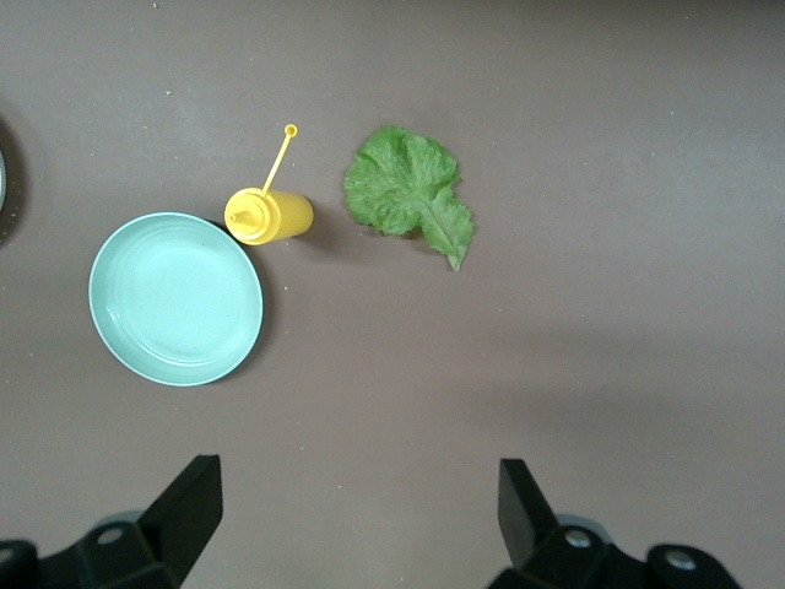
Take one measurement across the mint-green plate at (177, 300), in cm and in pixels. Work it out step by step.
True span ~ 20.0 cm
Edge pixels: (111, 235), (240, 363)
Span in pixels = sqrt((240 - 111)**2 + (363 - 235)**2) = 182 px
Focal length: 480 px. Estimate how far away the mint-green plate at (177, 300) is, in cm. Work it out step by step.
Distance = focal length * true span / span in pixels = 480 * 20.0 / 182 = 52.7 cm
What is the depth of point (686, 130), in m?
0.504
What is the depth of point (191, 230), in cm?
52.6
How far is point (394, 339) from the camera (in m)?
0.556
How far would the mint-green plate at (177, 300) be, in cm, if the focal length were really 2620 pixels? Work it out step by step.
Distance = focal length * true span / span in pixels = 2620 * 20.0 / 182 = 287.9 cm
